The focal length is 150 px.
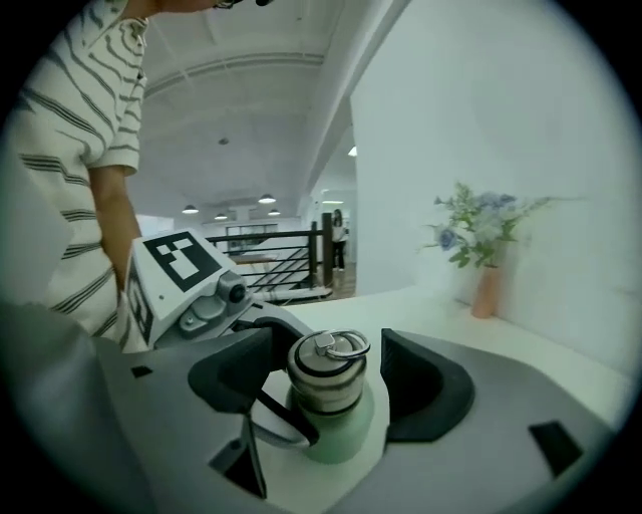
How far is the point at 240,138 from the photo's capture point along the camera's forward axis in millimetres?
2607

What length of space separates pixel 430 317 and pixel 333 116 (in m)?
1.758

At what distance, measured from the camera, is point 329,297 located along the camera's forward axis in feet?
7.607

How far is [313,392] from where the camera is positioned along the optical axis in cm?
6.9

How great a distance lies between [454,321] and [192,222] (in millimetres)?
6336

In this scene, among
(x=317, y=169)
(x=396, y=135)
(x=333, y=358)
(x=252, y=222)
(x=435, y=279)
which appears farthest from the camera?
(x=252, y=222)

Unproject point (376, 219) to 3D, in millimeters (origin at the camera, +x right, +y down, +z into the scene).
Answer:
(304, -198, 799)

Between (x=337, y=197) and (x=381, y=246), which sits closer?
(x=381, y=246)

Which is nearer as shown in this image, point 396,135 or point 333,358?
point 333,358

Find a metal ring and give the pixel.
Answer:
(348, 346)

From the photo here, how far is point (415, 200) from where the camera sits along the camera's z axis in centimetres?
51.0

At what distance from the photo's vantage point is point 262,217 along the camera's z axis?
4830 millimetres

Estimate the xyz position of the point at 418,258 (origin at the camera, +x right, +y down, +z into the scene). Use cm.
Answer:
(36.9, 1.3, 51.9)

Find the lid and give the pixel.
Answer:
(326, 372)

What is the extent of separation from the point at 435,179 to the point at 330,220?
1838 millimetres

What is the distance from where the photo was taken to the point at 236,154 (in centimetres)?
305.2

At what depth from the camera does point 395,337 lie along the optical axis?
0.227 feet

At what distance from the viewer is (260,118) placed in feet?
7.412

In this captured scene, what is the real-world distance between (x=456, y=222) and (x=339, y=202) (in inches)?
179.97
